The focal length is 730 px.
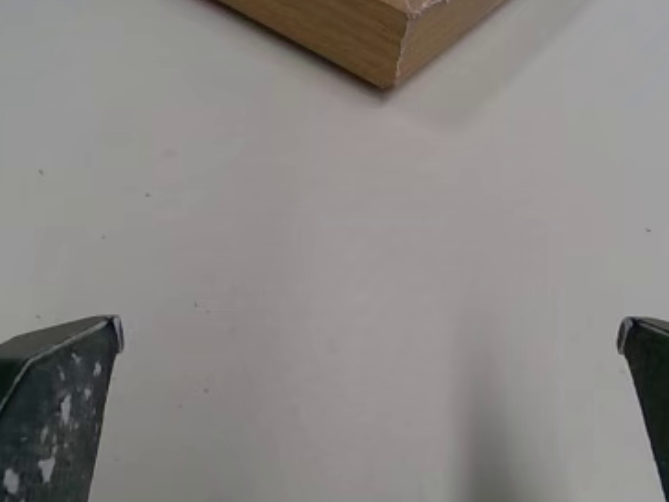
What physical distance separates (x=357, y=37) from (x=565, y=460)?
0.364 ft

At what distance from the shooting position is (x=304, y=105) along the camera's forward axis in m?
0.185

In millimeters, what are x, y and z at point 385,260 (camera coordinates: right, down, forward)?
(11, 2, 153)

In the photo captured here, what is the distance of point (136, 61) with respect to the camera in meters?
0.188

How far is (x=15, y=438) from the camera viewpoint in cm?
6.6

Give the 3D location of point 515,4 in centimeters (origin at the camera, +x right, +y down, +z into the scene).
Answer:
(5.5, -7.5, 23.0)

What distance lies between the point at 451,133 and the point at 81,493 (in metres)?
0.131

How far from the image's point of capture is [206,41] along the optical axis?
19.8cm

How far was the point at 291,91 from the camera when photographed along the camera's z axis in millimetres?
188

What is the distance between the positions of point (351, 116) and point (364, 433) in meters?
0.087

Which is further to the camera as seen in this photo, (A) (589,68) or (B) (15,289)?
(A) (589,68)

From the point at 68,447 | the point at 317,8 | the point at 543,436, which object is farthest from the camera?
the point at 317,8

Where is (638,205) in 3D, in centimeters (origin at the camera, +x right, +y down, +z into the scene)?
(7.2, -1.1, 17.3)

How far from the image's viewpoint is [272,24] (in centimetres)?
19.7

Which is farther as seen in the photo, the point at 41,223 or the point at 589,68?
the point at 589,68

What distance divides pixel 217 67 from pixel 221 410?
0.328 ft

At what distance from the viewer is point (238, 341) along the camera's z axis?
0.446 feet

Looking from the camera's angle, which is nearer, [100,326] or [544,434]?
[100,326]

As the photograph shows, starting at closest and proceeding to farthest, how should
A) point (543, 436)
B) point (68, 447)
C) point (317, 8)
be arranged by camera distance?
point (68, 447) → point (543, 436) → point (317, 8)

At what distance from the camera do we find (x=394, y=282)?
5.89 inches

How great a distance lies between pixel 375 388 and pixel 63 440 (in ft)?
0.220

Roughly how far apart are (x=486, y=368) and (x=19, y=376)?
0.092 m

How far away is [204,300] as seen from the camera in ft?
0.462
